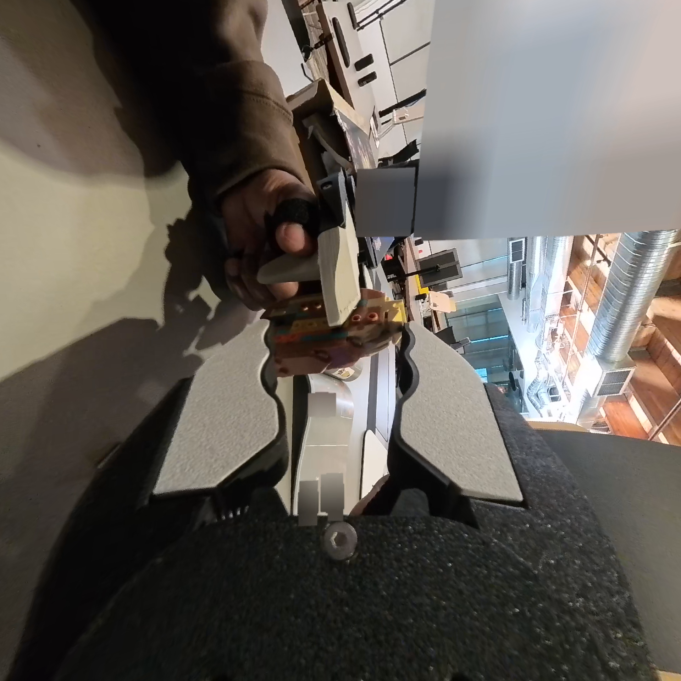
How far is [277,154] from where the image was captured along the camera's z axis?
22.3cm

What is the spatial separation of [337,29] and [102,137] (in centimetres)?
183.8

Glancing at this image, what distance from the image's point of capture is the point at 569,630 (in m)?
0.04

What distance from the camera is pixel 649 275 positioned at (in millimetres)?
2613

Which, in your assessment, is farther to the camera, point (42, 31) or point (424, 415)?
point (42, 31)

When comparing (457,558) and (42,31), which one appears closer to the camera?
(457,558)

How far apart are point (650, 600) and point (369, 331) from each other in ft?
1.86

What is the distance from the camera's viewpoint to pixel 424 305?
11.752ft

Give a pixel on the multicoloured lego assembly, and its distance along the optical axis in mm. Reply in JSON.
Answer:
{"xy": [305, 353], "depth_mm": 140}

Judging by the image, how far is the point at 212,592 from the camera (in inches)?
1.72

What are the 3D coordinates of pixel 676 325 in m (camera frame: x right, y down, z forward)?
(3.577, -0.164, 3.038)

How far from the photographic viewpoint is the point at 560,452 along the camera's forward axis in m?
0.49

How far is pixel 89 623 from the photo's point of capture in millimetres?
43

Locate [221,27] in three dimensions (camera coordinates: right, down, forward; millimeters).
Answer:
(-81, -214, 195)

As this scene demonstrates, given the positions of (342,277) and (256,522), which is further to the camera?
(342,277)

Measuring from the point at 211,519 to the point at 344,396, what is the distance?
1.093ft

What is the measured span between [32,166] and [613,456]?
760 millimetres

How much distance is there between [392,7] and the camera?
3.84 meters
